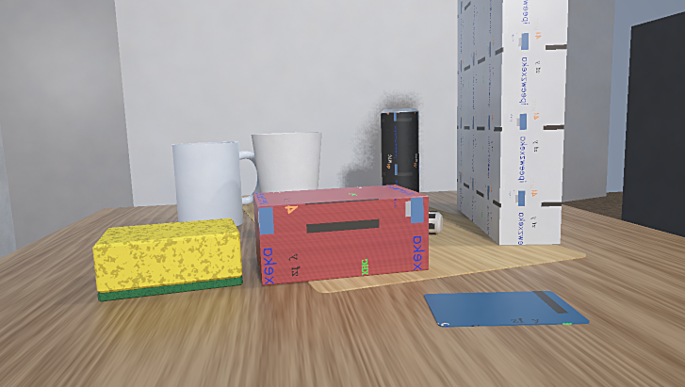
From where the picture was taken, the can seen at (x=400, y=148) is about 68.3 cm away.
From where the picture was taken, the box seen at (x=512, y=103) is about 44.1 cm away.
From where the picture was taken, the spot at (x=410, y=157) is about 68.7 cm away.
From where the picture was taken, the mug seen at (x=210, y=181) is about 55.8 cm away.
From where the picture was taken, the spot at (x=464, y=131) is about 59.7 cm away.
From where the picture was taken, the spot at (x=533, y=303) is about 31.5 cm away.
